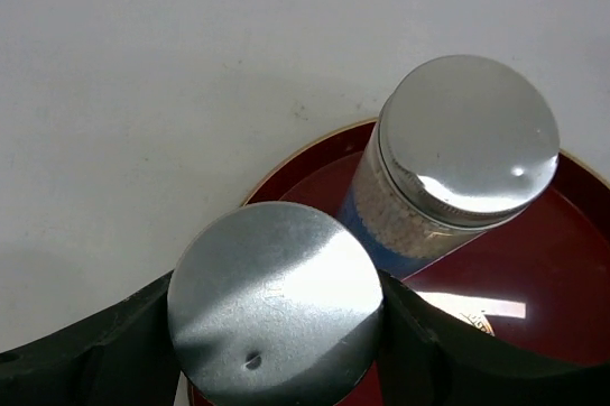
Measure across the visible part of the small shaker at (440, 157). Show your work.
Actual size ≈ 5.4 cm
Endpoints: (391, 97), (496, 226)
Size in the image = sqrt((496 - 391)^2 + (226 - 97)^2) = 166 px
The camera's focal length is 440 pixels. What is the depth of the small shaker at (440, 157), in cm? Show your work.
Depth = focal length * actual size / size in the image = 440 * 5.4 / 166 = 14.3 cm
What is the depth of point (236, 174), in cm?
29.5
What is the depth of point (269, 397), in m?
0.111
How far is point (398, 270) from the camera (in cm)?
21.5
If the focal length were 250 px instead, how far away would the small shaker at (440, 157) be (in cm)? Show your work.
Depth = focal length * actual size / size in the image = 250 * 5.4 / 166 = 8.1 cm
